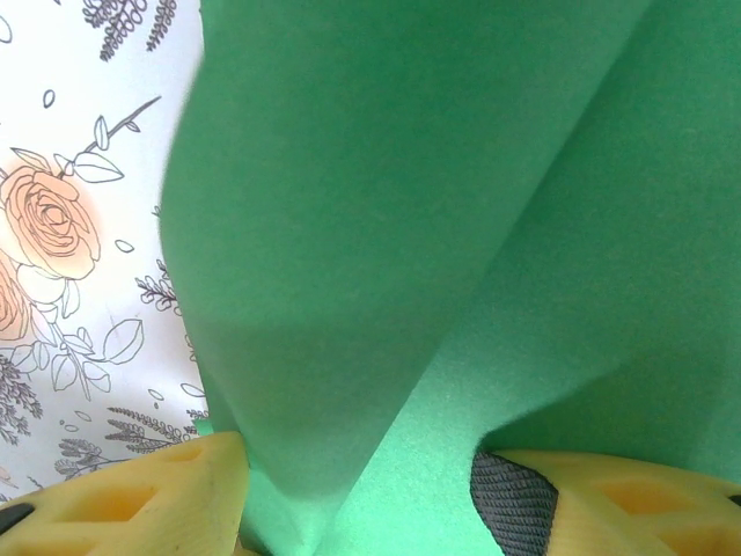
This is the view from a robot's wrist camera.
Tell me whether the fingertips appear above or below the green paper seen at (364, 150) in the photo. below
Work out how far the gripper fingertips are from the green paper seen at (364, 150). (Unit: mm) 61 millimeters
